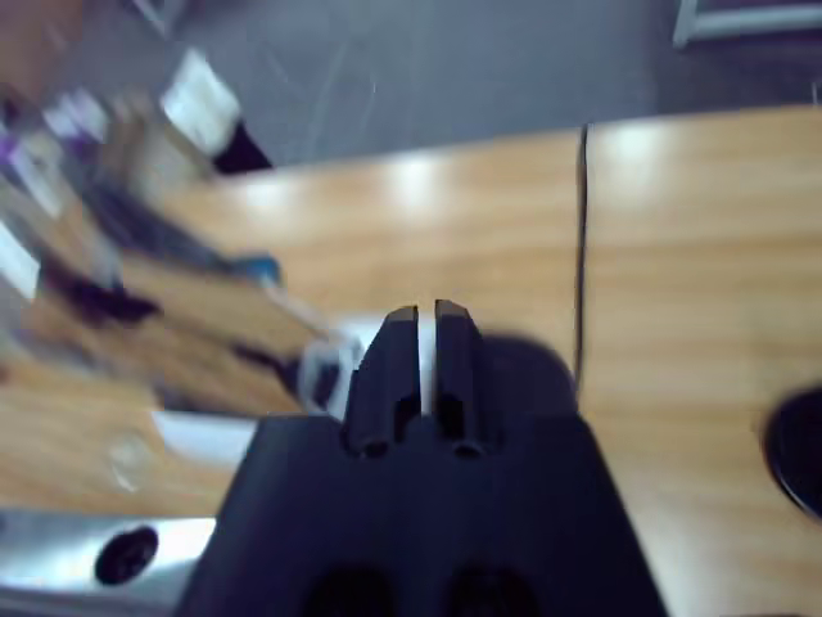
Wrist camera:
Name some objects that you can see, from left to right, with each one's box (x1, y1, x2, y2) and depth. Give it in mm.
- white paper: [161, 50, 241, 156], 1403 mm
- white metal frame: [674, 0, 822, 49], 1282 mm
- black round object: [764, 388, 822, 519], 302 mm

